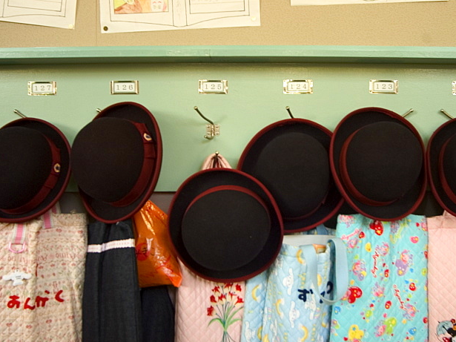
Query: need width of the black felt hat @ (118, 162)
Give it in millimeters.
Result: 274 millimeters
